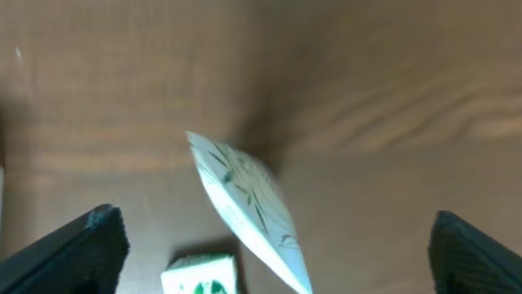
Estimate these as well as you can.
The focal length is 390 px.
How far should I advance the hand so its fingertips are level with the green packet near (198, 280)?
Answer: 5.8 in
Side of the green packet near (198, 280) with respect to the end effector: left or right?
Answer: left
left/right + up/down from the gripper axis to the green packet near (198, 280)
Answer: 2.3 in to the left, then 7.3 in down
